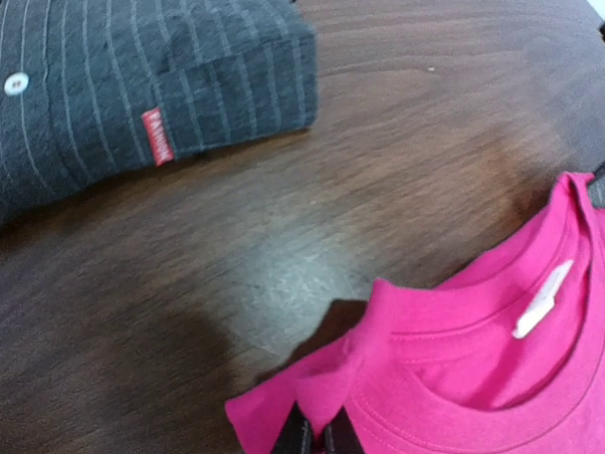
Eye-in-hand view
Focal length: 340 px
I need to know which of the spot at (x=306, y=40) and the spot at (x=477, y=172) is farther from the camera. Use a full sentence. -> Of the spot at (x=306, y=40) and the spot at (x=477, y=172), the one with the larger depth is the spot at (x=477, y=172).
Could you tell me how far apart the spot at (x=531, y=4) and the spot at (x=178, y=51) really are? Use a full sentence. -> The real-world distance between the spot at (x=531, y=4) and the spot at (x=178, y=51) is approximately 378 mm.
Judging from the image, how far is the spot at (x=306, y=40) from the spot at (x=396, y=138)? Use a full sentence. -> The distance separating the spot at (x=306, y=40) and the spot at (x=396, y=138) is roughly 70 mm.
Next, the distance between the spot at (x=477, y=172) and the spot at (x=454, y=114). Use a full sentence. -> The spot at (x=477, y=172) and the spot at (x=454, y=114) are 38 mm apart.
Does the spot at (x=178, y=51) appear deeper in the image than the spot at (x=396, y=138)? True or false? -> false
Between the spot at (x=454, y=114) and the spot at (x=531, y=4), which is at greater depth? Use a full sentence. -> Of the spot at (x=454, y=114) and the spot at (x=531, y=4), the more distant from the viewpoint is the spot at (x=531, y=4).
